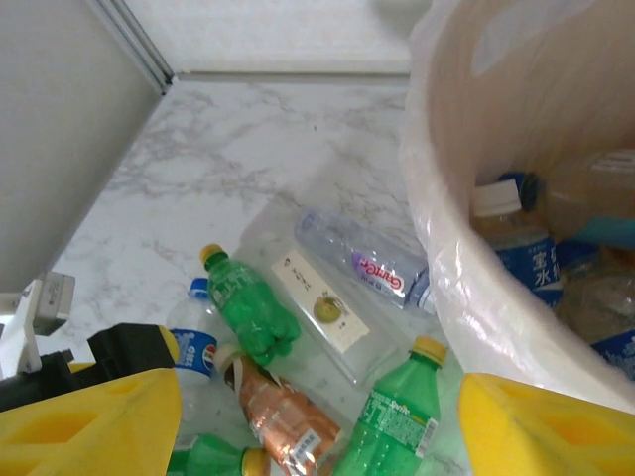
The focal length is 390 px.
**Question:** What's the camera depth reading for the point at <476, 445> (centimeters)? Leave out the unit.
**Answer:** 8.4

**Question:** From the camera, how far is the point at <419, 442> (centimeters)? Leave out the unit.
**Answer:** 30.9

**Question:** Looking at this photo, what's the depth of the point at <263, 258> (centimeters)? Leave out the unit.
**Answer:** 43.0

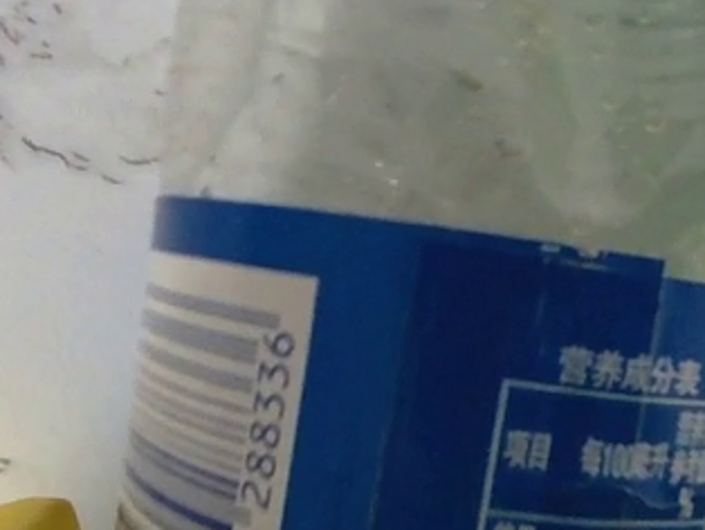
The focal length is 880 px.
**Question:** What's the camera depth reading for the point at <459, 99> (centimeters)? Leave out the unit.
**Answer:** 6.7

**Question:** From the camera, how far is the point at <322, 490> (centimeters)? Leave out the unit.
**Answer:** 6.1

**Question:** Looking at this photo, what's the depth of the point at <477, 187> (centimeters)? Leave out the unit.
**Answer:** 6.4

